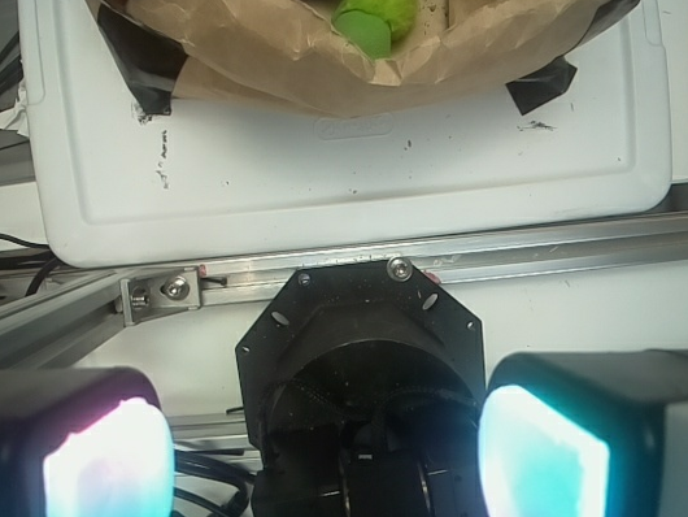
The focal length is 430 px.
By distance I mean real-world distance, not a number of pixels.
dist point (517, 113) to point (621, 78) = 7.2 centimetres.
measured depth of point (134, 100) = 26.7 centimetres.
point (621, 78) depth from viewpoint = 26.9 centimetres.
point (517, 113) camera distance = 27.1 centimetres.
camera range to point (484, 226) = 27.1 centimetres.
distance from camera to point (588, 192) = 27.0 centimetres.
